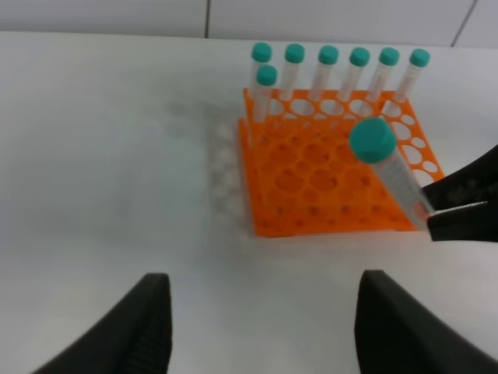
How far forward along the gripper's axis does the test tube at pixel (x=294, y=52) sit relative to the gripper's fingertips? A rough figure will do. 0.41m
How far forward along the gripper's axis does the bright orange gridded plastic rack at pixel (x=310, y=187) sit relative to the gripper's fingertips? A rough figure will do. 0.33m
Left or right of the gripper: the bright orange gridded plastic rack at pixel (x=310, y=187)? right
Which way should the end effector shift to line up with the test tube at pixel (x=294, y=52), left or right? right
